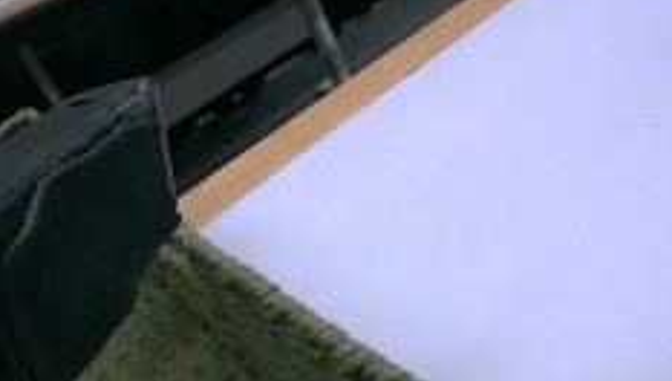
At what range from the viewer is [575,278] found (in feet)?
0.97

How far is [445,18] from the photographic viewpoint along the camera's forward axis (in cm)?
65.4

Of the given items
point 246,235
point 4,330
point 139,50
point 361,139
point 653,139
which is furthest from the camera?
point 139,50

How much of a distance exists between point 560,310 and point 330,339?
164mm

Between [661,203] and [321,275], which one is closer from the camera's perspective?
[661,203]

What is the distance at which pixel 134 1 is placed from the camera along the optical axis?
171.6 centimetres

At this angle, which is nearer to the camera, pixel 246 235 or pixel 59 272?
pixel 59 272

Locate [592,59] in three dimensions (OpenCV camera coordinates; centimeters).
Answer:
(19.5, -9.9, 44.8)

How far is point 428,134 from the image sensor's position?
451mm

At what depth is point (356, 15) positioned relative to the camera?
7.959 feet

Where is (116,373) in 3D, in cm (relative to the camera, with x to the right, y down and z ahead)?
(-11.5, 9.7, 36.4)

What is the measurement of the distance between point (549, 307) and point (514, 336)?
0.072 feet

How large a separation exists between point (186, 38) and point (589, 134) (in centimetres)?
165.0

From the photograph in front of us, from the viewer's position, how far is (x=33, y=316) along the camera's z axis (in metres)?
0.07

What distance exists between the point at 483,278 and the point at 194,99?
1635 millimetres

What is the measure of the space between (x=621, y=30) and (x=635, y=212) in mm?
218

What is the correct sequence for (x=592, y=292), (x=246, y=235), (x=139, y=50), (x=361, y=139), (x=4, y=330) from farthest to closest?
(x=139, y=50)
(x=361, y=139)
(x=246, y=235)
(x=592, y=292)
(x=4, y=330)

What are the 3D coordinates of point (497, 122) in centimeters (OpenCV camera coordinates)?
(11.4, -4.8, 42.9)

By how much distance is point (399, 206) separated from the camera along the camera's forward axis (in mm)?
395

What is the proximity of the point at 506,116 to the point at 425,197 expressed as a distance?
94 millimetres

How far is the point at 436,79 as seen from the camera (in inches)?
20.26

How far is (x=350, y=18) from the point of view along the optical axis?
243.1 centimetres

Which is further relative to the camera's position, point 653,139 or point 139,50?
point 139,50
